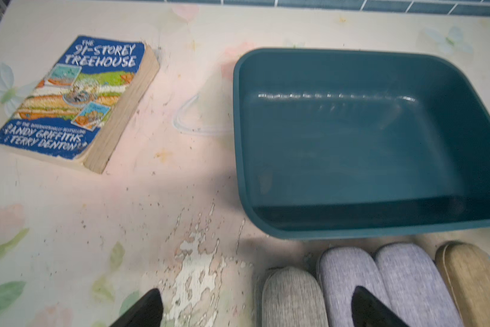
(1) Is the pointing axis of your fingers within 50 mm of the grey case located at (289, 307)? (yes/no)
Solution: No.
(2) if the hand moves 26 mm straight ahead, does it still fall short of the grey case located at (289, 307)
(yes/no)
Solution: Yes.
